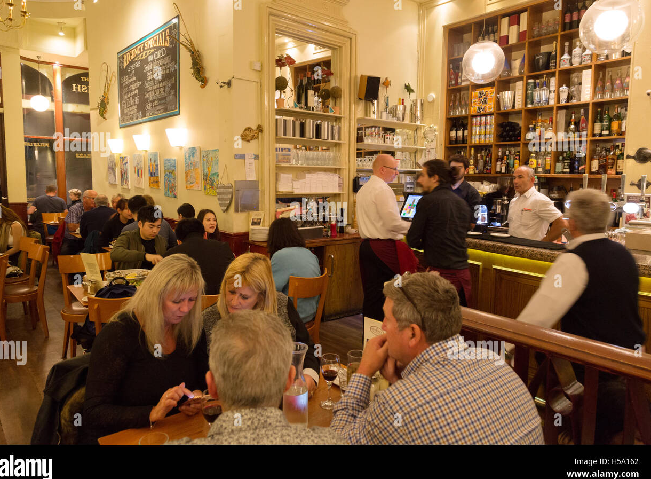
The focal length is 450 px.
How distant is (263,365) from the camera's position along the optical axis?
1161 mm

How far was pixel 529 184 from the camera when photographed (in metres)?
4.84

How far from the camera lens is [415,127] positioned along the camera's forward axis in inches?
285

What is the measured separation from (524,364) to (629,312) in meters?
0.66

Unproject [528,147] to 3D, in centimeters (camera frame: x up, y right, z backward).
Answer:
(126, 279, -628)

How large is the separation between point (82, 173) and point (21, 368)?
9.63m

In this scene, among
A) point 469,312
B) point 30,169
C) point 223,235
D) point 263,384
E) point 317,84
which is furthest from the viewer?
point 30,169

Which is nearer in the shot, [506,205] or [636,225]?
[636,225]

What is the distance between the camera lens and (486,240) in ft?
13.1

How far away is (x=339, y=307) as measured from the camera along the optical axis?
5.50 meters

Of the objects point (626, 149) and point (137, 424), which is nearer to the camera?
point (137, 424)

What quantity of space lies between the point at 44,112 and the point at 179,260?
39.1 feet

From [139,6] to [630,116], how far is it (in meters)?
7.02

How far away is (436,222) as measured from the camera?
3.90 meters

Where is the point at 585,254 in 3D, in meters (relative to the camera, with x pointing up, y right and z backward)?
(-0.07, 1.23, -2.18)

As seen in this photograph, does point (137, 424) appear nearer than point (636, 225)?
Yes

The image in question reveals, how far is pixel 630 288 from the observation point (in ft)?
6.96

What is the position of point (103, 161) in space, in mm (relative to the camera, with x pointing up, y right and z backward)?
(1544, -4367, -8855)

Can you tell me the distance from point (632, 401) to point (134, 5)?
817cm

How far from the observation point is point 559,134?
6.09 m

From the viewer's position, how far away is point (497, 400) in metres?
1.27

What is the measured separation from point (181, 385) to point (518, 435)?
113 cm

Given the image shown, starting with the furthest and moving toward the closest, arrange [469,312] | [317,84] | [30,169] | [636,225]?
[30,169]
[317,84]
[636,225]
[469,312]
